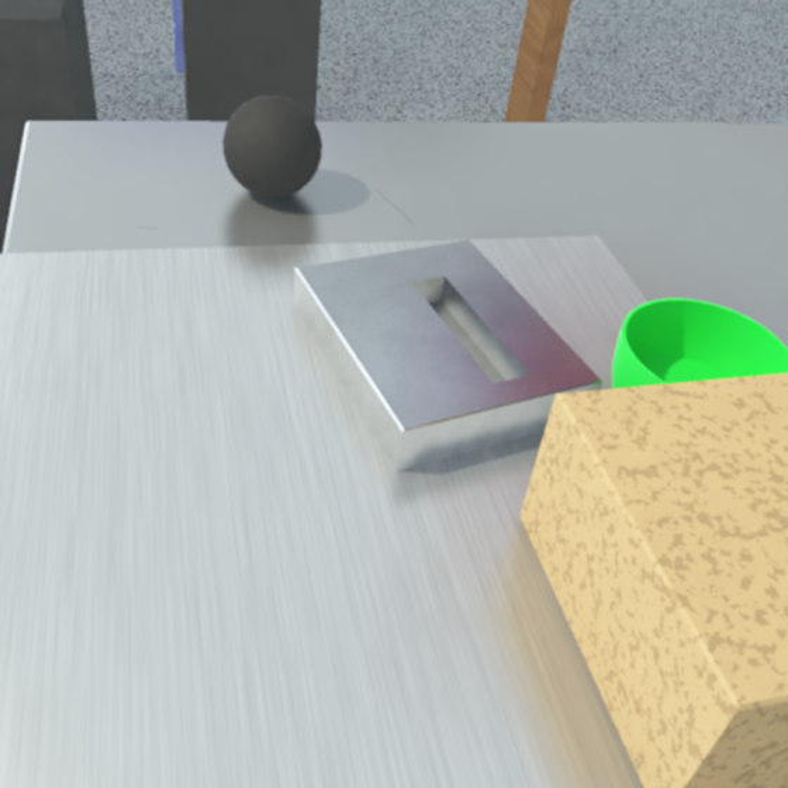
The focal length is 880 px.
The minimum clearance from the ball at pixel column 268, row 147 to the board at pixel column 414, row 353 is 6.5 centimetres.
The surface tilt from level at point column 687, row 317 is 88 degrees.
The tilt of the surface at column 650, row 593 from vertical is 0 degrees.
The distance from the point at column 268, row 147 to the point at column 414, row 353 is 12.9 centimetres.
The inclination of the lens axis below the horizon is 41 degrees.
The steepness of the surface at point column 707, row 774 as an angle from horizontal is 90 degrees.
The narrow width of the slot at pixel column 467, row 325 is 1.4 centimetres.
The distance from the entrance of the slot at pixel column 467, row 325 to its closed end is 1.1 centimetres.
